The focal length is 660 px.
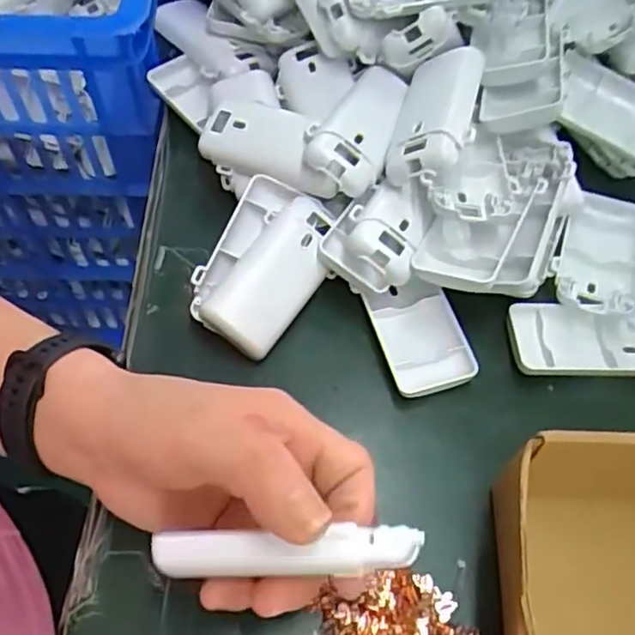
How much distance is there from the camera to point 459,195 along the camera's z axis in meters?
0.356

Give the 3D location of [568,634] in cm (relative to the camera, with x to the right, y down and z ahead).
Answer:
(11.2, 14.2, 29.3)

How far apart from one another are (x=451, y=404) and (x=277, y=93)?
0.221 metres

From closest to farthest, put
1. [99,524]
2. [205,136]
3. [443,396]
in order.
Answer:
[99,524] < [443,396] < [205,136]

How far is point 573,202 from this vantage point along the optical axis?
38.3cm

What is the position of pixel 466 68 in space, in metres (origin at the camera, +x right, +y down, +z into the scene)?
(0.082, -0.138, 0.363)

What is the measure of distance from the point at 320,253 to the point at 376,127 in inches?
3.18

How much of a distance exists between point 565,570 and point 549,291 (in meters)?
0.151

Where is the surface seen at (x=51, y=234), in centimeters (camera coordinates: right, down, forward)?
(-23.7, -7.4, 58.5)

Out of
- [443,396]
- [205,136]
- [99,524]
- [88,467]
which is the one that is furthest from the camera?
[205,136]

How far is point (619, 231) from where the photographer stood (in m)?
0.403

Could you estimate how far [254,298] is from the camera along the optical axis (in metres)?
0.355

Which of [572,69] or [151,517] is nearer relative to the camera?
[151,517]

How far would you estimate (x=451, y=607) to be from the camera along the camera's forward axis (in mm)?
297

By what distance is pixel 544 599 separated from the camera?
294 mm

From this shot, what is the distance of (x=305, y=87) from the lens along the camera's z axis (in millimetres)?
404

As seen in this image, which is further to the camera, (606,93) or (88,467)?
(606,93)

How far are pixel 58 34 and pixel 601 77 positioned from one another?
0.337 metres

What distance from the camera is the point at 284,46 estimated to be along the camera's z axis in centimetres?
42.8

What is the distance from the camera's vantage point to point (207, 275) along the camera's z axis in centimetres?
36.5

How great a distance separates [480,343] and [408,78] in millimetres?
164

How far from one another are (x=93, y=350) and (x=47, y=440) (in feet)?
0.136

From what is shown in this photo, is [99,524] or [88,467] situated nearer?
[88,467]
